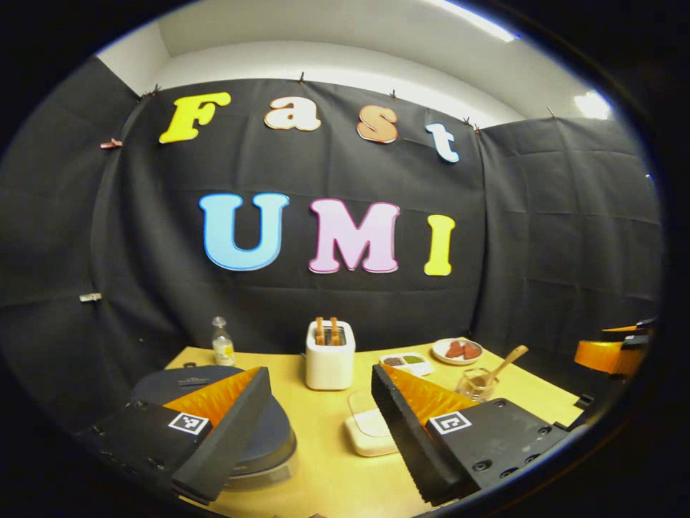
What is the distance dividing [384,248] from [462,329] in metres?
0.628

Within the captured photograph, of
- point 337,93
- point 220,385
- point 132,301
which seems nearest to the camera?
point 220,385

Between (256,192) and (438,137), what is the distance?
862mm

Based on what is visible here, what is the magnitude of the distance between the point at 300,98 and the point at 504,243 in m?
1.159

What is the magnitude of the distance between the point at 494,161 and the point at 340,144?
82.3 centimetres

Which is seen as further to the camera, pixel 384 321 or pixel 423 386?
pixel 384 321

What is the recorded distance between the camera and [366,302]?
2.835ft

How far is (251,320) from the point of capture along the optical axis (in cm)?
74.3

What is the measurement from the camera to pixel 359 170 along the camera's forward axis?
2.796ft

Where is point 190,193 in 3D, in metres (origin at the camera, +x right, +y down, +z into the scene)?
(-0.573, -0.286, 0.691)

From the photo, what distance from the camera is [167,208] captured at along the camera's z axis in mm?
664

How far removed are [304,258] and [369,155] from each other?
1.797 ft

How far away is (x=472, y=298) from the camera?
3.267 feet

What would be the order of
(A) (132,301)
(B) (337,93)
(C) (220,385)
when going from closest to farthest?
(C) (220,385)
(A) (132,301)
(B) (337,93)

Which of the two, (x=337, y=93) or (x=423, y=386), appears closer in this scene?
(x=423, y=386)

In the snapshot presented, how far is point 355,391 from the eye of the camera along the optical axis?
0.536 meters

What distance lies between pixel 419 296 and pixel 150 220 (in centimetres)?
114.5

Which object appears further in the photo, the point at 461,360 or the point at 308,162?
the point at 308,162

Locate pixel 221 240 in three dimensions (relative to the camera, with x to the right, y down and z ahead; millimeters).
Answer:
(-432, -76, 724)

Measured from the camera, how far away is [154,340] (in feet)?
1.994

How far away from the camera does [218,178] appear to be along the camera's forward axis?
2.363ft

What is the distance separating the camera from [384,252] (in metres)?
0.886

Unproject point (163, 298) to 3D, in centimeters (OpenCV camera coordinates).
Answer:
(-66.3, 16.3, 64.0)
